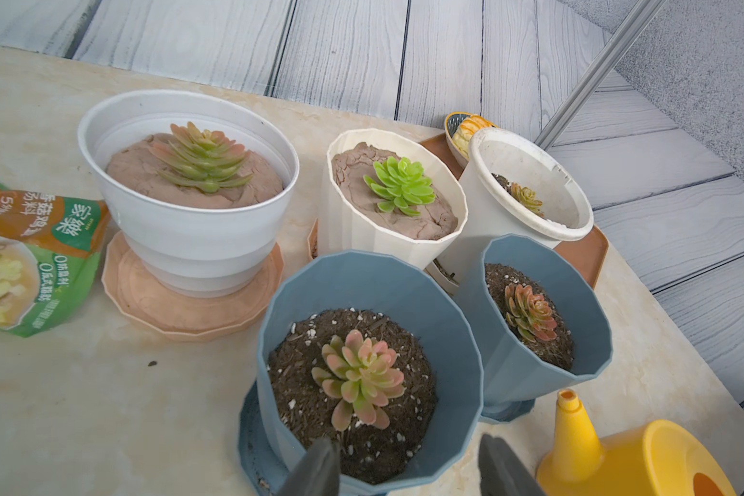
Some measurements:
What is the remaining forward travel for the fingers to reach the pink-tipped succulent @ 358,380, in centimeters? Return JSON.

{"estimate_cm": 9.2}

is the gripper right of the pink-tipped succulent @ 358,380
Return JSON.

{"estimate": true}

